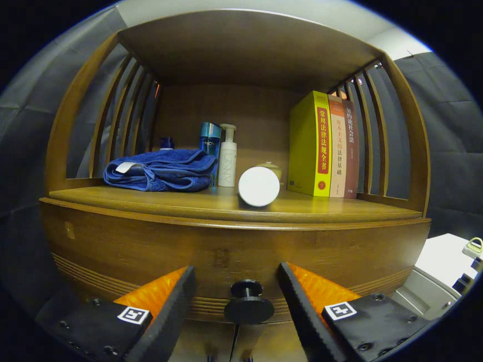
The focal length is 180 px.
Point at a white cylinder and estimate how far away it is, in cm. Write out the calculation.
Location: (259, 186)
Opposite edges: (238, 186), (279, 186)
Apparent size = 279 − 238 = 41 px
Real size ≈ 4.0 cm
Depth = focal length × real size / apparent size = 180 × 4.0 / 41 = 17.6 cm
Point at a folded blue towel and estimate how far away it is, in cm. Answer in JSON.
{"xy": [161, 171], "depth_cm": 25.8}
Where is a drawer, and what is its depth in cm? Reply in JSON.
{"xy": [231, 250], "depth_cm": 14.9}
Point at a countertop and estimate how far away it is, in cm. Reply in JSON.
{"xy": [186, 204], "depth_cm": 17.5}
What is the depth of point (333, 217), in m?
0.159
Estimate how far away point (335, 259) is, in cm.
15.4
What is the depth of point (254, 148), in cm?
52.8
